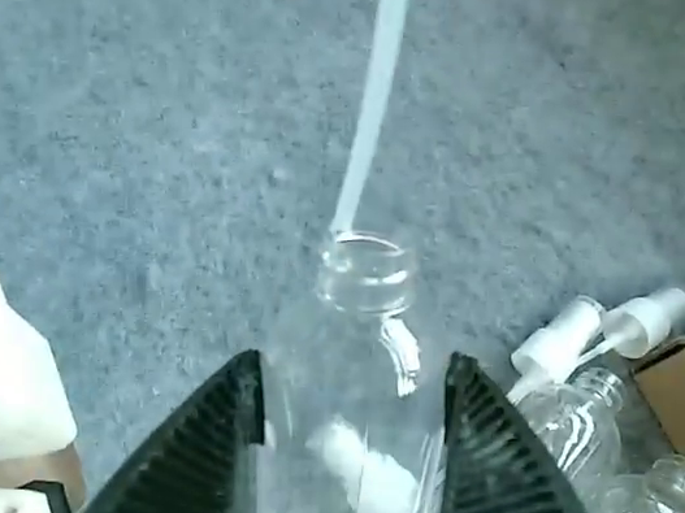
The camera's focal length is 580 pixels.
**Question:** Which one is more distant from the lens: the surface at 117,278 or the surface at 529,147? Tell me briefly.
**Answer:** The surface at 529,147 is deeper.

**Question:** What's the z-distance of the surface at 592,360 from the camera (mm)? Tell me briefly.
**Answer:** I'd say 251 mm.

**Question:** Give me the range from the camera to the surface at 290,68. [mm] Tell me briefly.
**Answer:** Around 313 mm.

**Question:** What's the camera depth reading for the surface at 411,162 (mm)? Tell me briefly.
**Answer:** 292 mm or so.

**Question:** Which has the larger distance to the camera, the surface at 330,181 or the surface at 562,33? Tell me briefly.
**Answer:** The surface at 562,33 sits farther back.

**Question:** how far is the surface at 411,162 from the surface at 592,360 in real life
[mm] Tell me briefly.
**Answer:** Close to 125 mm.

